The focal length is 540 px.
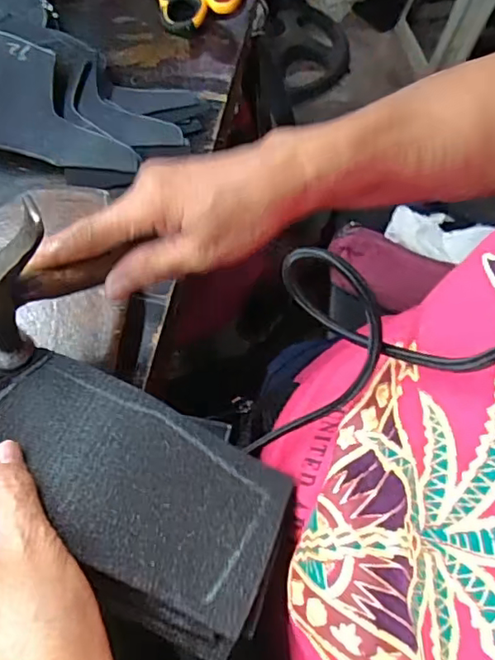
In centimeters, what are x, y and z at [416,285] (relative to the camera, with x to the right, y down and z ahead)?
(16.8, -4.8, 60.8)

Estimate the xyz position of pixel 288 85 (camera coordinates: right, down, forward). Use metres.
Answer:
(0.099, -0.679, 1.522)

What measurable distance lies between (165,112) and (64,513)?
35.3 centimetres

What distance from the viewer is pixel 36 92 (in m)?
0.411

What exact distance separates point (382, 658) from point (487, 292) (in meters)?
0.146

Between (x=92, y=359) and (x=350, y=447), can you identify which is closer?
(x=350, y=447)

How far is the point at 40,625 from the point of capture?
0.188 m

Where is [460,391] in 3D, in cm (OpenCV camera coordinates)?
(7.4, 2.2, 21.5)

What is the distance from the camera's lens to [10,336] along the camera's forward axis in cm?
29.6

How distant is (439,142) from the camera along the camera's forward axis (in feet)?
1.077

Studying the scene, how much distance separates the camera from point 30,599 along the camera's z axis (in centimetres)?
19.2

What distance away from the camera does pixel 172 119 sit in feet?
1.499

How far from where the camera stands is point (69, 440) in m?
0.265

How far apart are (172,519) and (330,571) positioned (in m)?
0.071

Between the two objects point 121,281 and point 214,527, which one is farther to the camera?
point 121,281

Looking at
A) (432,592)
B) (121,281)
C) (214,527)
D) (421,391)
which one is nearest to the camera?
(432,592)

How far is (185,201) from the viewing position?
0.276 metres

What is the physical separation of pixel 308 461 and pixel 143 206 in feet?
0.518

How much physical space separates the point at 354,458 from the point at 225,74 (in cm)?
38.6

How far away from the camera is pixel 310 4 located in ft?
5.498

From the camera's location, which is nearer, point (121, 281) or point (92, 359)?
point (121, 281)

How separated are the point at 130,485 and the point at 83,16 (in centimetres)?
49.8

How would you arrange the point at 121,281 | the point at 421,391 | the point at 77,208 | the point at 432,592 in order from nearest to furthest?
the point at 432,592, the point at 421,391, the point at 121,281, the point at 77,208
